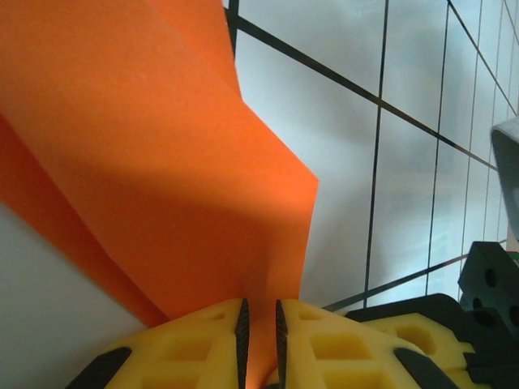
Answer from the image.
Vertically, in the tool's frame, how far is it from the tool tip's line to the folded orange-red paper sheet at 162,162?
up 0.048 metres
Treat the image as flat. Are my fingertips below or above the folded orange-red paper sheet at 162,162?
below
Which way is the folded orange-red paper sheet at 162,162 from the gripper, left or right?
left
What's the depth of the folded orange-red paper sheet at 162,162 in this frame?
0.070 metres
